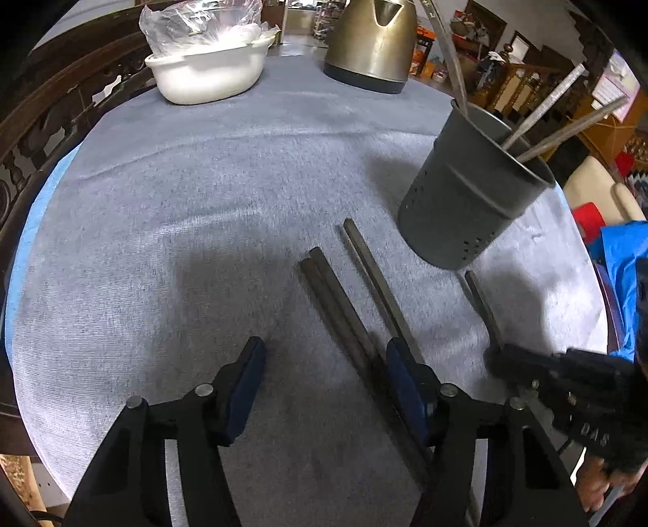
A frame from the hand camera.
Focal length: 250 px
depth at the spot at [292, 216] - 7 in
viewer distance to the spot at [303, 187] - 7 in
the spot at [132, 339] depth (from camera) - 4 in
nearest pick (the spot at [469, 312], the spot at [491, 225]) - the spot at [491, 225]
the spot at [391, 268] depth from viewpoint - 6 in
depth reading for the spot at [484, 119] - 5 in
